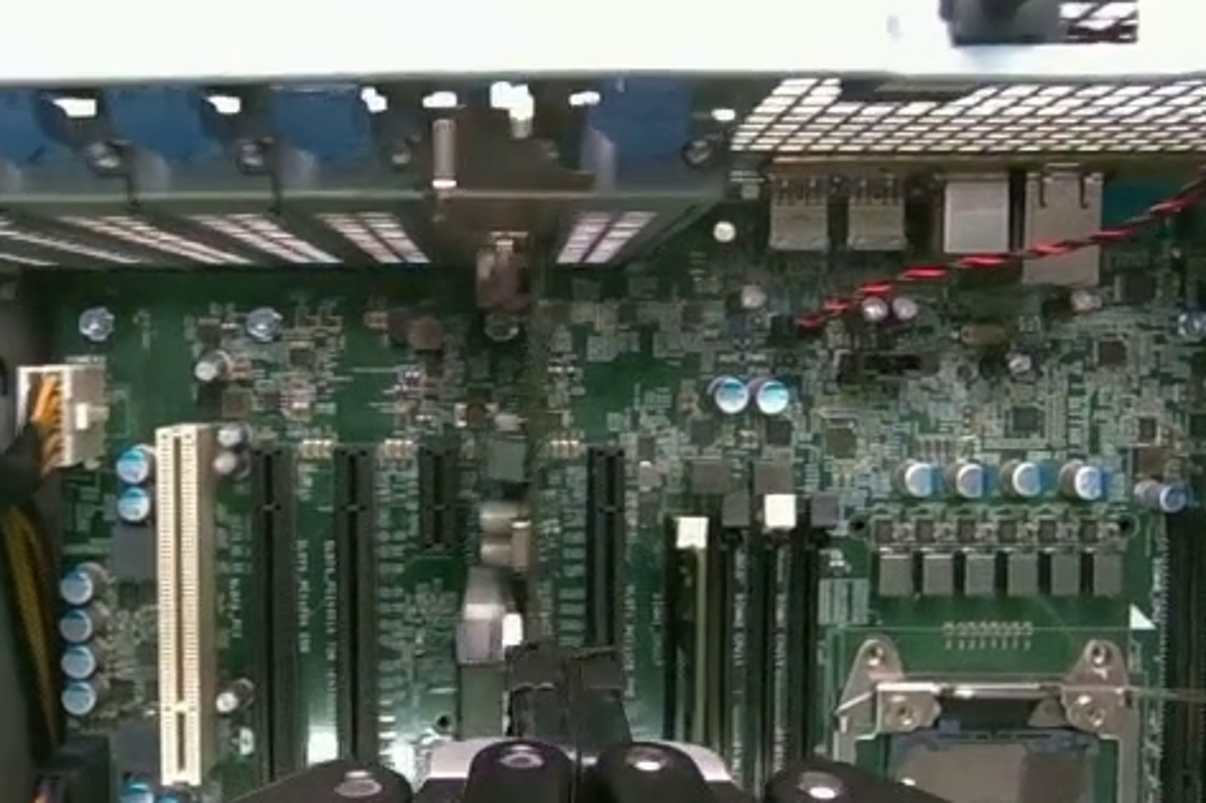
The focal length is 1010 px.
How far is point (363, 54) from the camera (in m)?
0.097
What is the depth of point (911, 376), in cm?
24.5
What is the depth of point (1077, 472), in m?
0.239
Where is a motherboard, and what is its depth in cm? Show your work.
Position in the image: (873, 534)
Opposite edges: (63, 504), (1177, 537)
Apparent size = sqrt((1177 - 63)^2 + (537 - 504)^2) = 1114 px
Actual size: about 27.6 cm
Distance = focal length * actual size / apparent size = 1010 * 27.6 / 1114 = 25.0 cm
